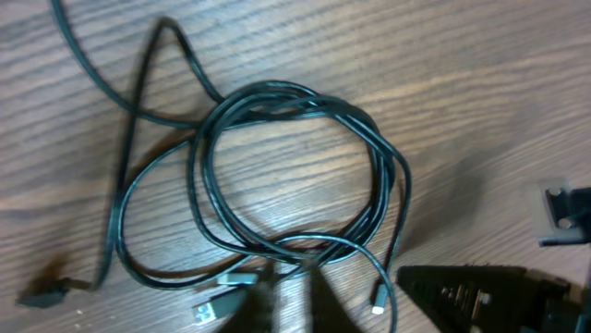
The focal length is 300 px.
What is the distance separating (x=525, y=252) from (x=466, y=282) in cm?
18.2

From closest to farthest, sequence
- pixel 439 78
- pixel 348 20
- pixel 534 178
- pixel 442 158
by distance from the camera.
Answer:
pixel 348 20 < pixel 439 78 < pixel 442 158 < pixel 534 178

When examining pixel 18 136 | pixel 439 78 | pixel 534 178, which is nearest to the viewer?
pixel 18 136

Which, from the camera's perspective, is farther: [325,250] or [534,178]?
[534,178]

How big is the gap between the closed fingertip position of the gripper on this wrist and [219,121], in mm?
111

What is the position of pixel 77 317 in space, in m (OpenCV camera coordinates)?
(-0.142, 0.097, 0.192)

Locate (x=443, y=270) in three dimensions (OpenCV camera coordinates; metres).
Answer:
(0.105, 0.074, 0.213)

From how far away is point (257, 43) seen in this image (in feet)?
0.590

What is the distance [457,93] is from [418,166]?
0.064 metres

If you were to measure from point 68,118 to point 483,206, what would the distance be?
0.328 meters

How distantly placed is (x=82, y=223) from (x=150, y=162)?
0.055m

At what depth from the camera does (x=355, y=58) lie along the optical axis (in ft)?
0.661

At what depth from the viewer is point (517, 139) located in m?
0.270

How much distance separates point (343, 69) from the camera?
20.1 centimetres

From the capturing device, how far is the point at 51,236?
0.174 meters

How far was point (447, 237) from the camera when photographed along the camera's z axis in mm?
276

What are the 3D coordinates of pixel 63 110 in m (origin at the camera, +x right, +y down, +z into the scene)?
(-0.125, -0.030, 0.159)

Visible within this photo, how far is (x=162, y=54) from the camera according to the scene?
16.6cm

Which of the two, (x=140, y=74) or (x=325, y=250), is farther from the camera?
(x=325, y=250)

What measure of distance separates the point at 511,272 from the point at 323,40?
189 mm

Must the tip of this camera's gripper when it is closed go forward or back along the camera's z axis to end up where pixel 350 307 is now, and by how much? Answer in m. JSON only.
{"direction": "back", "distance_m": 0.032}

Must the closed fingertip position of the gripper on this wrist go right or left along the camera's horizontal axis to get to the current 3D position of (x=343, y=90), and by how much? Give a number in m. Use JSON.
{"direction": "right", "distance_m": 0.033}

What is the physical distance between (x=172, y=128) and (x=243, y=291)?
0.444 feet

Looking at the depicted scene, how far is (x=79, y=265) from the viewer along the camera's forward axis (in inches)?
7.22

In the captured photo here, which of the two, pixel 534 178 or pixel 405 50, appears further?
pixel 534 178

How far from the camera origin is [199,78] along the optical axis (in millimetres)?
174

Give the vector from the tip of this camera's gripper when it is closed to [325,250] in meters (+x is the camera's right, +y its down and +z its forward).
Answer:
(0.024, 0.031, 0.140)
